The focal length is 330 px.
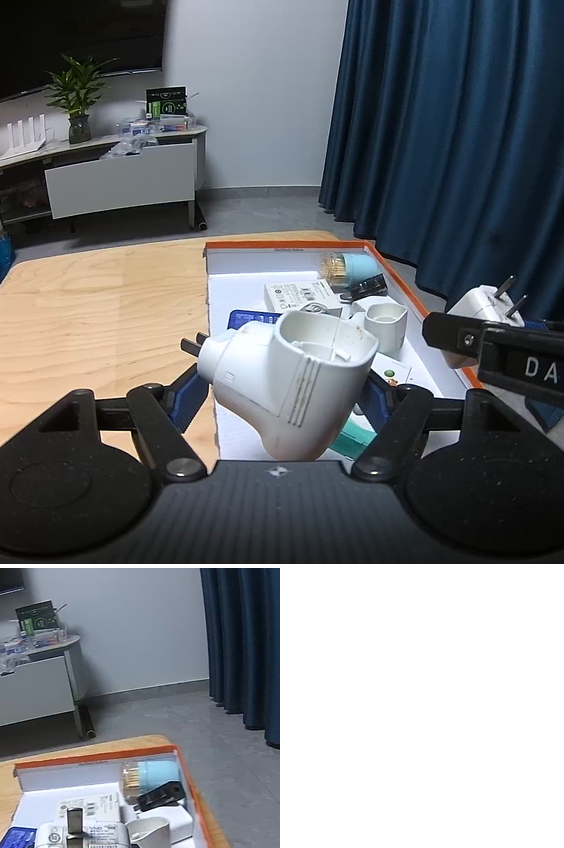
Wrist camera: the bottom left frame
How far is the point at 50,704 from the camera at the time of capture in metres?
1.218

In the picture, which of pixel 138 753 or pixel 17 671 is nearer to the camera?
pixel 138 753

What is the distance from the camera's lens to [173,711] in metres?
1.604

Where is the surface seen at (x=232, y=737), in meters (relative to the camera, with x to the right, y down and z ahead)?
(0.380, 0.108, 1.297)

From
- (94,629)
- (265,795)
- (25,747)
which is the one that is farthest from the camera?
(94,629)

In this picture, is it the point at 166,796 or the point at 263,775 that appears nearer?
the point at 166,796

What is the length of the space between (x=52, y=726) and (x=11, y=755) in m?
0.287

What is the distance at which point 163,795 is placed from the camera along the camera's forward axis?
12.93 inches

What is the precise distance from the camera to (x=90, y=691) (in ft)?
5.622

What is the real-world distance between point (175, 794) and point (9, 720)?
1.027 m

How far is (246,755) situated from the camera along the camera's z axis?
115.5 centimetres

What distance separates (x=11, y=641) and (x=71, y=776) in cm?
113.6

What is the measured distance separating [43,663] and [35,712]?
195 mm

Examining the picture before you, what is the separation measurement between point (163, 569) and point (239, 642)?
0.535 metres

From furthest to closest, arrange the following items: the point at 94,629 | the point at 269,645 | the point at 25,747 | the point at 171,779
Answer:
the point at 94,629 > the point at 25,747 > the point at 269,645 > the point at 171,779

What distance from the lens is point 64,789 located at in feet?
1.355

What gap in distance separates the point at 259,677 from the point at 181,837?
108.5cm

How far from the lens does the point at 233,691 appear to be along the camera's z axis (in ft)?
4.798

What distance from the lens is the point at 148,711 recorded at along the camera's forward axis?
5.329ft

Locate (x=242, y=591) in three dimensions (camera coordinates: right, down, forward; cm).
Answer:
(40.8, -46.3, 117.8)

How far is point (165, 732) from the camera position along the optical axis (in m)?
1.399

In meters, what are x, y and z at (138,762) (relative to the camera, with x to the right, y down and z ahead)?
(-0.002, 0.063, 0.375)

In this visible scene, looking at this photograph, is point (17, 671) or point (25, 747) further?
point (25, 747)
